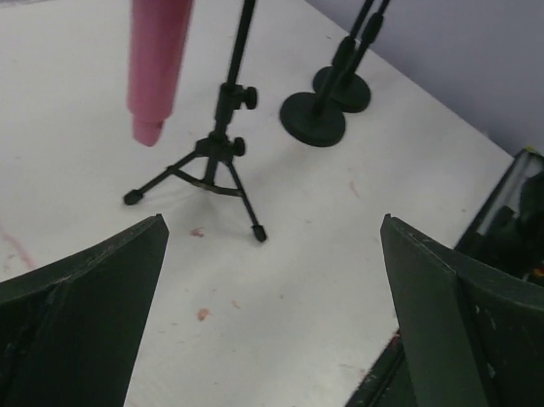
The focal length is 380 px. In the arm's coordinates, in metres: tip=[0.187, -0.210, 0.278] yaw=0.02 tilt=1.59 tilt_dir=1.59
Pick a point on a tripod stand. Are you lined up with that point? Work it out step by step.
Tripod stand: at (215, 147)
Where the gripper would land if lowered straight down: (195, 384)
Error right in the image ~ -0.021 m (as if seen from straight overhead; perspective puts the point's pixel right of the landing spot)
Error up in the image ~ 0.198 m
Image right, in the arm's axes = (cos(yaw), sin(yaw)) = (cos(0.02), sin(0.02)) = (1.000, 0.020)
Image up, in the arm's axes = (-sin(yaw), cos(yaw)) = (-0.020, 1.000)
Move = error right * image right + error up * image up = -0.021 * (1.000, 0.020) + 0.198 * (-0.020, 1.000) = (-0.025, 0.198) m
Target = tip + move = (0.187, -0.210) + (-0.025, 0.198) = (0.162, -0.012) m
Length of the move = sqrt((-0.025)**2 + 0.198**2) = 0.200 m
Lined up (within 0.02 m)? 0.200 >= 0.02, so no
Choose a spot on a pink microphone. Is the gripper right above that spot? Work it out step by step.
Pink microphone: at (162, 16)
Where the gripper would land if lowered straight down: (195, 384)
Error right in the image ~ -0.068 m
Error up in the image ~ 0.114 m
Image right, in the arm's axes = (cos(yaw), sin(yaw)) = (cos(0.02), sin(0.02)) = (1.000, 0.020)
Image up, in the arm's axes = (-sin(yaw), cos(yaw)) = (-0.020, 1.000)
Move = error right * image right + error up * image up = -0.068 * (1.000, 0.020) + 0.114 * (-0.020, 1.000) = (-0.070, 0.113) m
Target = tip + move = (0.187, -0.210) + (-0.070, 0.113) = (0.117, -0.097) m
Length of the move = sqrt((-0.070)**2 + 0.113**2) = 0.133 m
Lined up (within 0.02 m)? 0.133 >= 0.02, so no
